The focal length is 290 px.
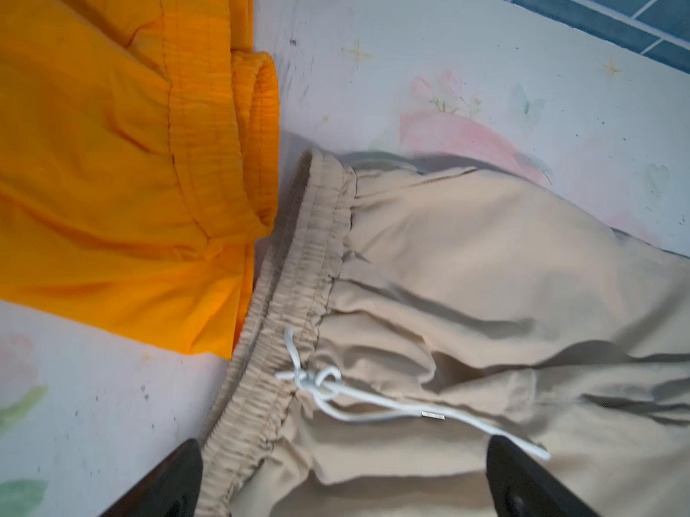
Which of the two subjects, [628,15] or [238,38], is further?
[628,15]

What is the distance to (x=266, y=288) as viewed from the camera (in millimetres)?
230

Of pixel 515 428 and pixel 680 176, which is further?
pixel 680 176

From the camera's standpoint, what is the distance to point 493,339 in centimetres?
27.8

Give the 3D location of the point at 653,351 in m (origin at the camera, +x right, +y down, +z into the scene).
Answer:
(0.359, 0.102, 0.334)

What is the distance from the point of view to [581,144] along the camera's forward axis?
0.360 m

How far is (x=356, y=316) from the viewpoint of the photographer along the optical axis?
0.237m

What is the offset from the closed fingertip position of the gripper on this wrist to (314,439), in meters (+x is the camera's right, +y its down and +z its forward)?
(-0.021, 0.065, 0.111)

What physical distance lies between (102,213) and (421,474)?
28.2 cm

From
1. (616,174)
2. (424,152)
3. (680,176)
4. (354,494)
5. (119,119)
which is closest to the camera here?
(119,119)

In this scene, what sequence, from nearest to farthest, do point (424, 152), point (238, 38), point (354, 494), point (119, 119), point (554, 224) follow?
point (119, 119) < point (354, 494) < point (238, 38) < point (424, 152) < point (554, 224)

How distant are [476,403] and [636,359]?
23.6 cm

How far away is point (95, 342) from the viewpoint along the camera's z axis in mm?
199

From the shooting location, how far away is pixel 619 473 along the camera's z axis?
0.277m

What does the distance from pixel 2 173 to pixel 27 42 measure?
0.229 ft

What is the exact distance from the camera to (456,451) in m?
0.222

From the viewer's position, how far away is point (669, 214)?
0.382 m

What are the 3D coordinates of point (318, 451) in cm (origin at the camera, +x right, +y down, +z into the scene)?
(-1.9, 13.0, 19.9)

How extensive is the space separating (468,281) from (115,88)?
0.985ft

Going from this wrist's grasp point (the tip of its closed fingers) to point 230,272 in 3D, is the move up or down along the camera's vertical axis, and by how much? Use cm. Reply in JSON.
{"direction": "up", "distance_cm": 4.7}

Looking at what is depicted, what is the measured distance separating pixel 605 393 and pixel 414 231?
25.3 centimetres

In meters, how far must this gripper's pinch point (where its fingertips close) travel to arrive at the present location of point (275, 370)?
0.129

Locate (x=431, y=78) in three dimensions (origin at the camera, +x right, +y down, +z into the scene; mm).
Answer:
(89, -173, 316)

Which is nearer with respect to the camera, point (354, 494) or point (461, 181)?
point (354, 494)

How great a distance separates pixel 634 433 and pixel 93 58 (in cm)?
51.5

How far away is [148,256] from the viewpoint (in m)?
0.195

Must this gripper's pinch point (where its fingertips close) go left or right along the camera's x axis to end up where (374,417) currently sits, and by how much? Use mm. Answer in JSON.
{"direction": "right", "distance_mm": 24}
